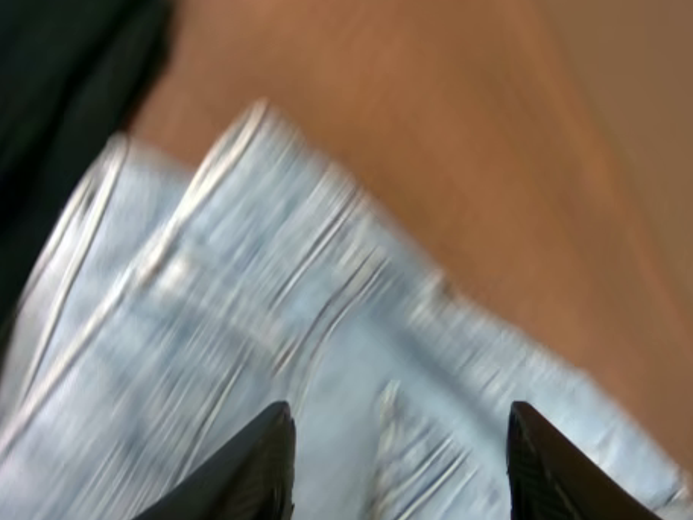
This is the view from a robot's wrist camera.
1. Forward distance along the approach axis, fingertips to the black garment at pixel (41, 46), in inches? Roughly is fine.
The approach-axis offset between the TCP and the black garment at pixel (41, 46) is 4 inches.
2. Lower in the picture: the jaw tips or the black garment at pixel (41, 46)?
The jaw tips are lower in the picture.
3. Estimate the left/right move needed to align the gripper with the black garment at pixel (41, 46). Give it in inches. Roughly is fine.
Relative to the jaws, the side-to-side position of the black garment at pixel (41, 46) is 5 inches left.
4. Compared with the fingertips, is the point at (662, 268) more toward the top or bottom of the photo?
The point at (662, 268) is closer to the top edge than the fingertips.
